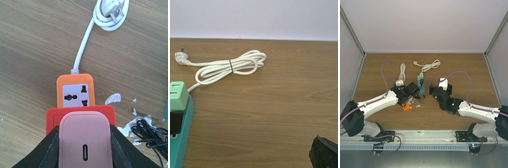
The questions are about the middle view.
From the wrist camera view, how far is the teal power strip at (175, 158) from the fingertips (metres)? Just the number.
0.179
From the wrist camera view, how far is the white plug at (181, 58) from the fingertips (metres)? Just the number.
0.375
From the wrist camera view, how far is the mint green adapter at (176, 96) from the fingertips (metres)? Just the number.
0.193
